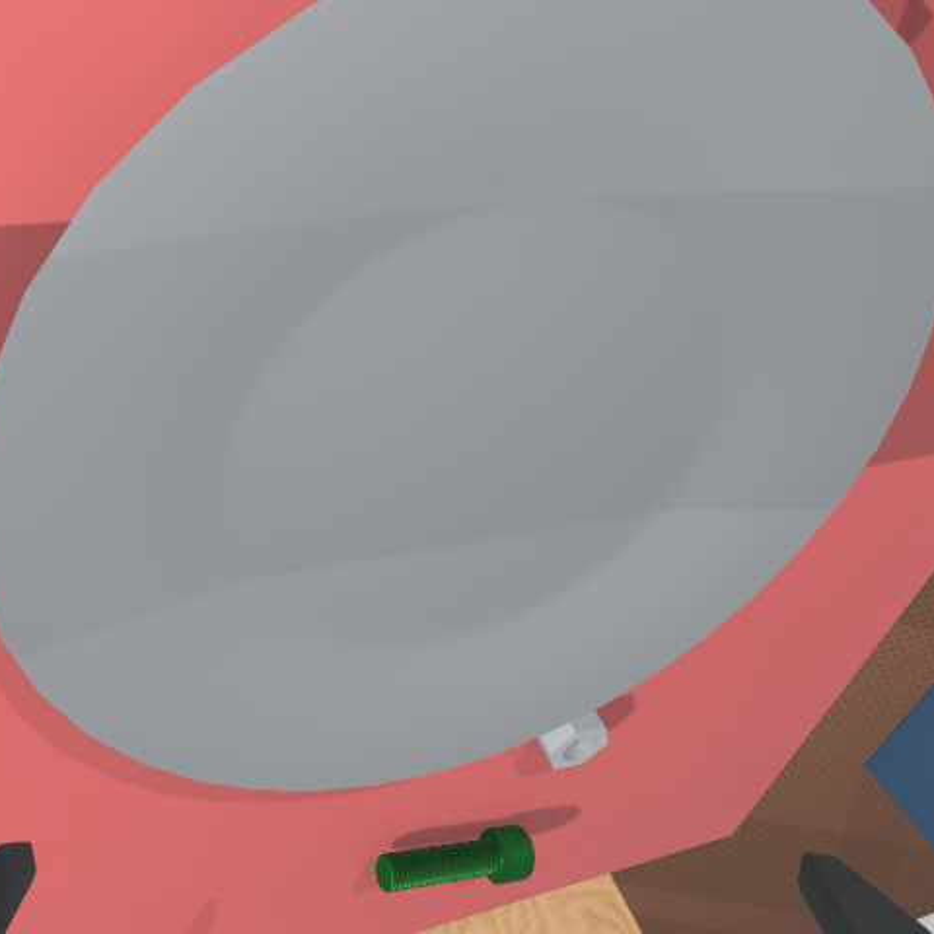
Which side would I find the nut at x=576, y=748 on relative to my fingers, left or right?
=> My answer: right.
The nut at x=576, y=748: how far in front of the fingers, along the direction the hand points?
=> Roughly 217 millimetres ahead of the tips.
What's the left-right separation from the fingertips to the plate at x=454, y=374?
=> My estimate is 11 millimetres to the right.
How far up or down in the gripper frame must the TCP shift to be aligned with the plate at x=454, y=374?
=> Just 37 millimetres up.
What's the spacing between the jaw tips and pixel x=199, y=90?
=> Approximately 123 millimetres.
